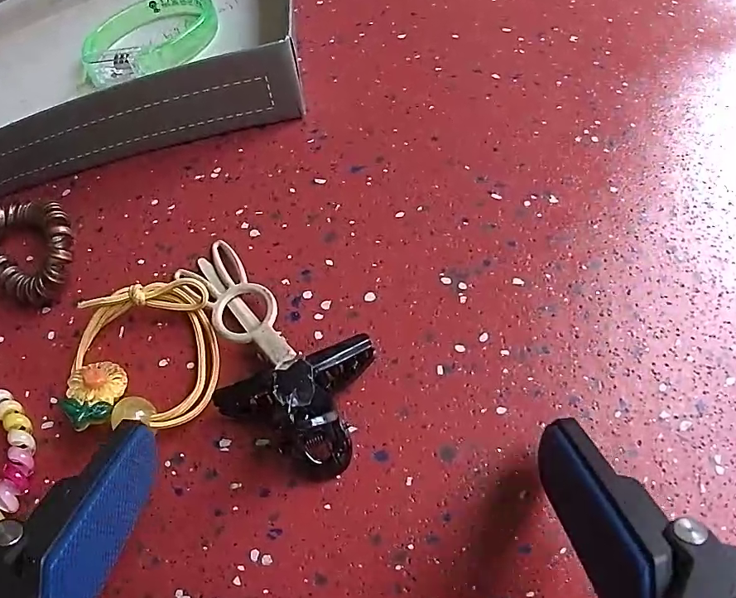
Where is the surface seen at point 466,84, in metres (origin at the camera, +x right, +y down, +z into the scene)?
(0.041, -0.088, 0.194)

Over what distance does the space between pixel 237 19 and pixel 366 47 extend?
0.076 m

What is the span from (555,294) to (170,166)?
0.147 meters

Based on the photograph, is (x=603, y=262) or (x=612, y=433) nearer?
(x=612, y=433)

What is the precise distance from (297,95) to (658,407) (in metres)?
0.161

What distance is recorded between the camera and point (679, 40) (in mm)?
210

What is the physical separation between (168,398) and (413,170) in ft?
0.359

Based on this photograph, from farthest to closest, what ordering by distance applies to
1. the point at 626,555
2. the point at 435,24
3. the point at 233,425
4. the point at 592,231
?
the point at 435,24
the point at 592,231
the point at 233,425
the point at 626,555

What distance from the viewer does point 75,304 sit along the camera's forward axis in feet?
0.510

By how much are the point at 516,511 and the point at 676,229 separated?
0.360 ft

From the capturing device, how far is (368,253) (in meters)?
0.156

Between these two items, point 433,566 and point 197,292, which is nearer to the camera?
point 433,566

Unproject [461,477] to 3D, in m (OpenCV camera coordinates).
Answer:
(0.024, 0.045, 0.121)

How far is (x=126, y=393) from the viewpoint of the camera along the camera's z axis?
0.452ft

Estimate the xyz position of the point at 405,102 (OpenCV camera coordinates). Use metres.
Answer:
(0.015, -0.077, 0.191)

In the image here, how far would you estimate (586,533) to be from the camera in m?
0.086

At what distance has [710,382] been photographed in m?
0.125

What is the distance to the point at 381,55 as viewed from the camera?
209 millimetres

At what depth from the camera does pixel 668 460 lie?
11.7cm

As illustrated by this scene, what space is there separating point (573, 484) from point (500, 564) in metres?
0.032

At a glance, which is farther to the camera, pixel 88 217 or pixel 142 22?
pixel 142 22

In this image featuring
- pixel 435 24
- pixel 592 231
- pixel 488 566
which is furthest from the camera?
pixel 435 24

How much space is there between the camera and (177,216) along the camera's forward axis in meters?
0.171
